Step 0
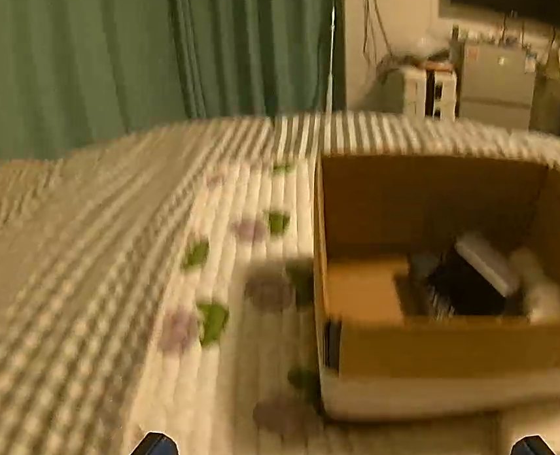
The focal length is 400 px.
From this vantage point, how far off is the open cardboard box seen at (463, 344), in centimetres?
About 17.2 cm
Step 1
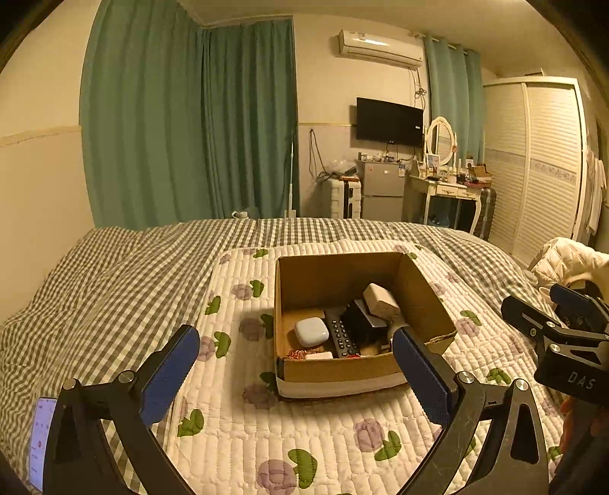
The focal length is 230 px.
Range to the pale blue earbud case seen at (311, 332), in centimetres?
About 34.7 cm
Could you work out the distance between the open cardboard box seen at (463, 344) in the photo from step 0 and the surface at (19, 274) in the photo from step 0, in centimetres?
About 34.3 cm
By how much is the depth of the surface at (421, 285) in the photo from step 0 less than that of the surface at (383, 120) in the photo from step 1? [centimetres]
156.5 cm
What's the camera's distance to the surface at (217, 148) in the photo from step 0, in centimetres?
About 58.7 cm
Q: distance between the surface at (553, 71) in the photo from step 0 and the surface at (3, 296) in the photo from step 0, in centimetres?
About 247.0 cm
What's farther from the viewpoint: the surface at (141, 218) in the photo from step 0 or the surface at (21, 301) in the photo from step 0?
The surface at (141, 218) in the photo from step 0
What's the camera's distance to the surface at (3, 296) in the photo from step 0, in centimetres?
About 27.6 cm
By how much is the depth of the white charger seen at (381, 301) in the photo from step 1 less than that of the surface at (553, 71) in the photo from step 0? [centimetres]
144.1 cm
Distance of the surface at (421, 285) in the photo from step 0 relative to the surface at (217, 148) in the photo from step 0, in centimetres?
About 38.1 cm
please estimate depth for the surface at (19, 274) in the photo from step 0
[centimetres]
About 30.0 cm
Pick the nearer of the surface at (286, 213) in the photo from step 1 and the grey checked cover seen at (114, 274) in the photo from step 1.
The grey checked cover seen at (114, 274) in the photo from step 1
